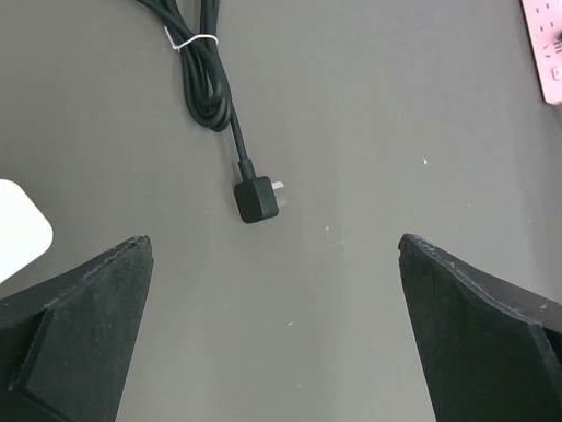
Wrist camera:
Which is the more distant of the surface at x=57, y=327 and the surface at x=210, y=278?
The surface at x=210, y=278.

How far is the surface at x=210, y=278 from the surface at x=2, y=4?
25.6 cm.

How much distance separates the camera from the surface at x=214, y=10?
35.8 cm.

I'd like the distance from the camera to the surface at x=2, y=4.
29.8 cm.

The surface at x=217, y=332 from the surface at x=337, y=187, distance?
17.5 cm.

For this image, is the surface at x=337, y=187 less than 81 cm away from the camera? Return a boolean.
True

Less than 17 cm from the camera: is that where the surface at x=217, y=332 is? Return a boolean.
False

